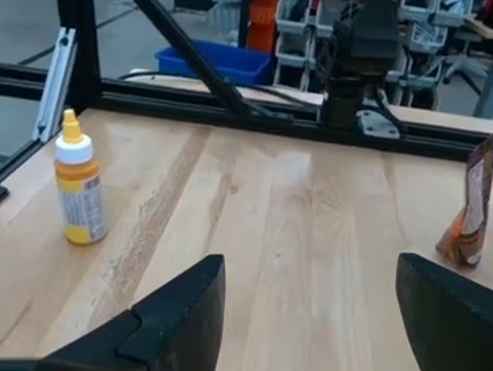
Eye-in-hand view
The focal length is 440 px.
To shift a digital zoom from framing the brown pouch to framing the small yellow bottle @ (x=78, y=176), which horizontal direction must the view pan in the image, left or right? Format: JSON
Answer:
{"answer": "left"}
If a tool sweeps the brown pouch leftward in the camera image, does the brown pouch get closer to the small yellow bottle @ (x=78, y=176)? Format: JSON
Answer:
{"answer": "yes"}
A scan reads the image's pixels row by row starting from the top. Which does it reach first, the brown pouch or the small yellow bottle @ (x=78, y=176)? Format: JSON
Answer:
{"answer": "the small yellow bottle"}
